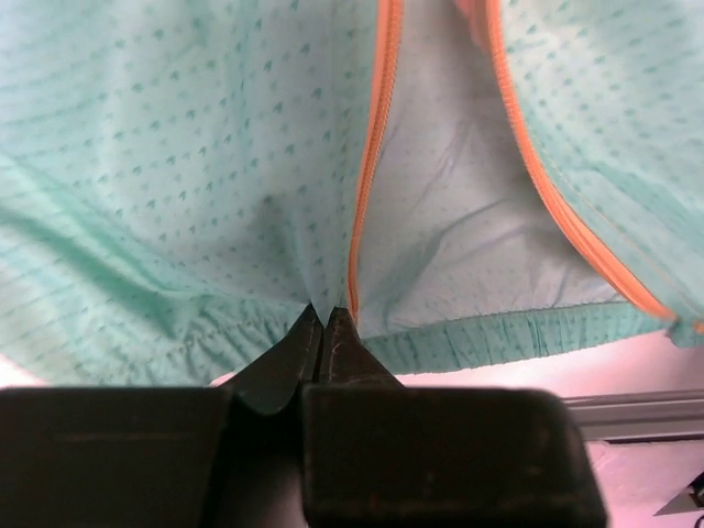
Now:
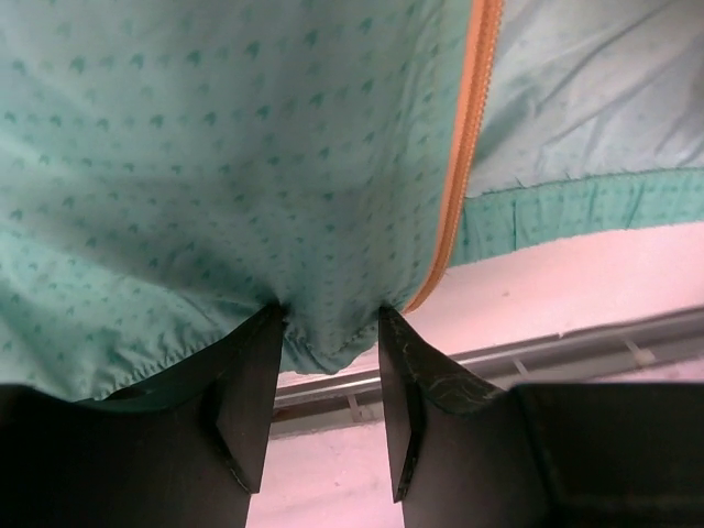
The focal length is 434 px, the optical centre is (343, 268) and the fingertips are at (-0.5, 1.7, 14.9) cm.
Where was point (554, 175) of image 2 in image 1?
[469, 312]
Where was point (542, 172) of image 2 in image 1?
[457, 309]
